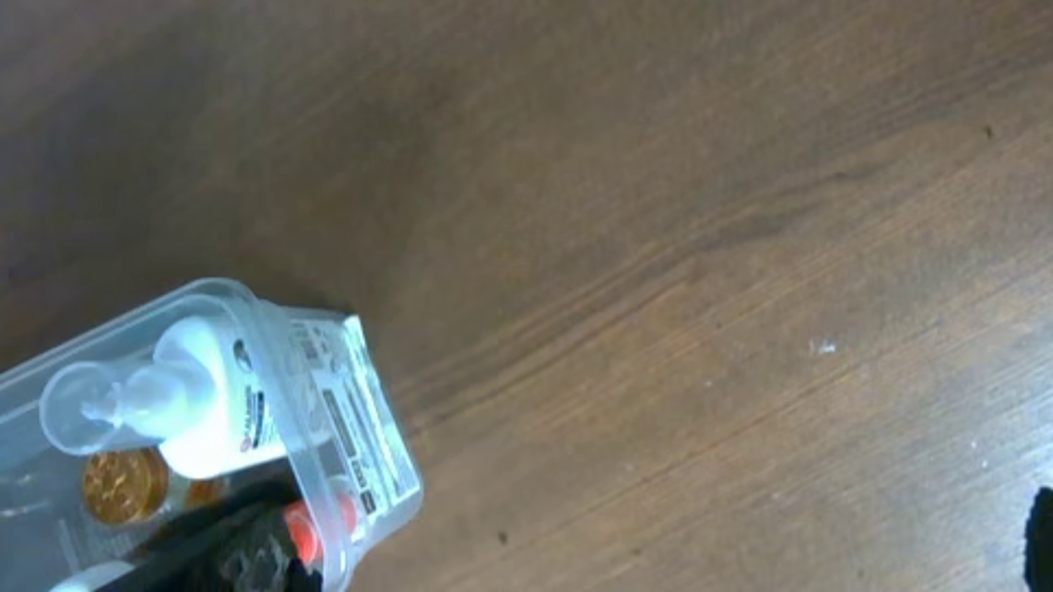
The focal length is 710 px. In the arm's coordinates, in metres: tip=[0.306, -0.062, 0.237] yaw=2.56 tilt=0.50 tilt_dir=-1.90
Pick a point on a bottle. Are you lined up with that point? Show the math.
Bottle: at (180, 403)
Where the gripper would land: (704, 386)
Gap right in the picture ≈ -0.185 m
Gap up in the picture ≈ -0.001 m
Picture right, in the arm's axes = (cos(yaw), sin(yaw)) = (cos(2.56), sin(2.56)) = (-0.836, 0.549)
Picture up, in the arm's axes = (-sin(yaw), cos(yaw)) = (-0.549, -0.836)
Move = gap right · picture right + gap up · picture up = -0.185 · (-0.836, 0.549) + (-0.001) · (-0.549, -0.836) = (0.155, -0.101) m
New position = tip + move = (0.306, -0.062) + (0.155, -0.101) = (0.461, -0.163) m
Distance to move = √(0.155² + (-0.101)²) = 0.185 m
Lined up (within 0.02 m)? 0.185 ≥ 0.02, so no
